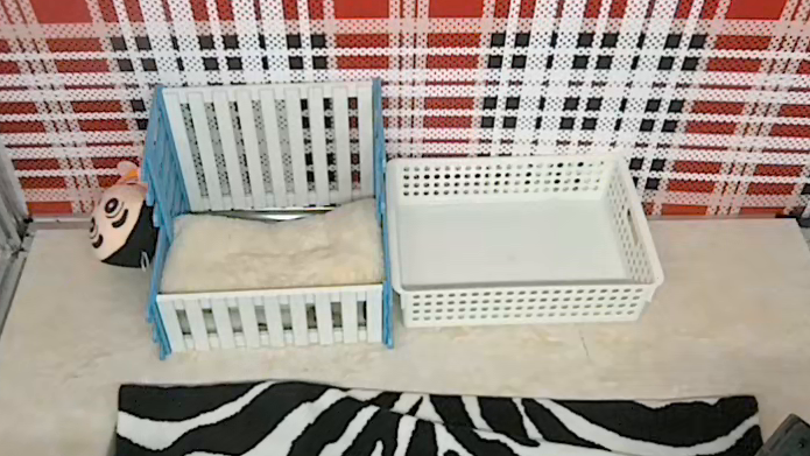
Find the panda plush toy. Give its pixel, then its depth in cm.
(121, 228), 111.5 cm
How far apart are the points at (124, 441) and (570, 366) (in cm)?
55.4
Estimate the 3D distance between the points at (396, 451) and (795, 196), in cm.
72.6
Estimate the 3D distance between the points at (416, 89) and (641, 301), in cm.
40.3
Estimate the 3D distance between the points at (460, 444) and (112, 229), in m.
0.534
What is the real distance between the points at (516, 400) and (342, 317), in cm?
23.6
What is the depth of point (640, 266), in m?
1.117
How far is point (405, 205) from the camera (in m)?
1.246
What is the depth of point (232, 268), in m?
1.084
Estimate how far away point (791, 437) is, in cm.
77.5
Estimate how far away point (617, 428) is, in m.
1.007
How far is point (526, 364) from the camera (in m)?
1.085
